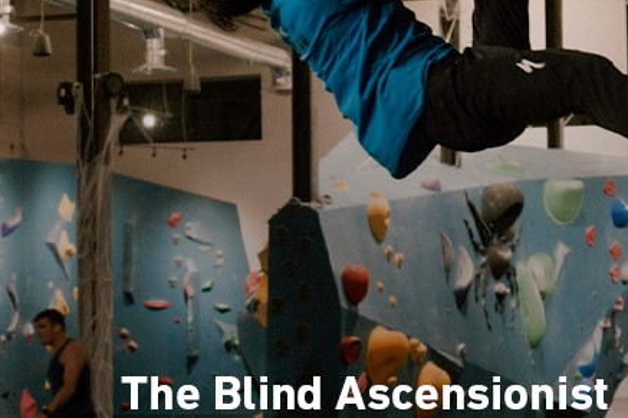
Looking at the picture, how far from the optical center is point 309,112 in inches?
670

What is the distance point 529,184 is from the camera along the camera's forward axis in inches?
796

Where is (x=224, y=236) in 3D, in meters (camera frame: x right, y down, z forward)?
(-1.40, 0.43, 29.09)

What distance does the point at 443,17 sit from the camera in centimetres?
1591

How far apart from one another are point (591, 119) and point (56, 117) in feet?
87.4

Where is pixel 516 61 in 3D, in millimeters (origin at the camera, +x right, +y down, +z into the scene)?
(509, -372, 4642)

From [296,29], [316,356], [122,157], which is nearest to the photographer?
[296,29]

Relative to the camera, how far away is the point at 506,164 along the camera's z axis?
2044 centimetres

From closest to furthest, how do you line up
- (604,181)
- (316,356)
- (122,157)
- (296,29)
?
(296,29)
(316,356)
(604,181)
(122,157)

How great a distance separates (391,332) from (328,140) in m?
10.6

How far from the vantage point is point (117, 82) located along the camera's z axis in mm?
14698

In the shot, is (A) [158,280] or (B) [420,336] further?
(A) [158,280]

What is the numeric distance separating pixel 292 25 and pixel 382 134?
1.20ft

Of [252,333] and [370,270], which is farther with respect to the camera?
[252,333]

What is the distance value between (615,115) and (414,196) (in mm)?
14173

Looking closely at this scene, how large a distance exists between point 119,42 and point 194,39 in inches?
203

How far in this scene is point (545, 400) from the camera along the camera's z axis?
70.1 ft

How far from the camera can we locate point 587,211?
20956mm

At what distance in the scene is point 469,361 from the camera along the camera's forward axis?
19.2 metres

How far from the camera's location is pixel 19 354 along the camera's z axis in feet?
86.1

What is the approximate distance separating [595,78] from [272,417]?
13.1 m

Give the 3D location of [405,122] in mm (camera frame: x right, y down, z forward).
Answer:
(237, -222, 4765)

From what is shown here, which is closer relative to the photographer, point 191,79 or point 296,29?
point 296,29
